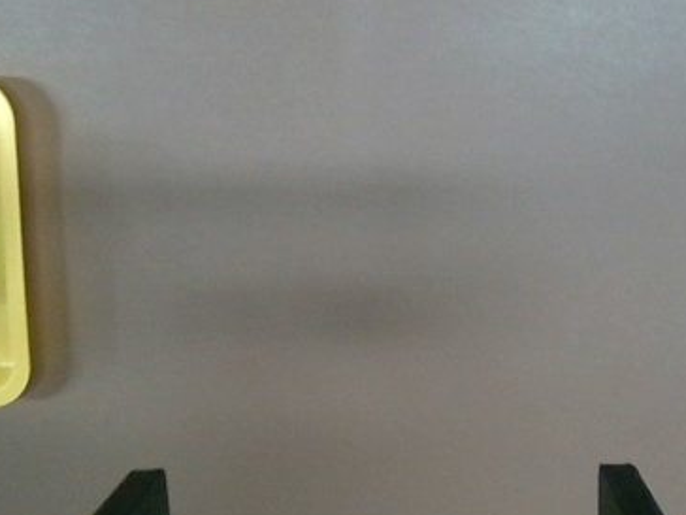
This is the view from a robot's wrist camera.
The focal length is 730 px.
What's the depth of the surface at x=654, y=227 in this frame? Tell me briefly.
Depth: 51.3 cm.

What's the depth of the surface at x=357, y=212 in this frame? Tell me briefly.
Depth: 55.7 cm.

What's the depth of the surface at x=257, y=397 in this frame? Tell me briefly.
Depth: 61.0 cm.

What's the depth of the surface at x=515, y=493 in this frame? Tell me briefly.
Depth: 58.4 cm.

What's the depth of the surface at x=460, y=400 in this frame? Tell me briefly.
Depth: 57.5 cm.

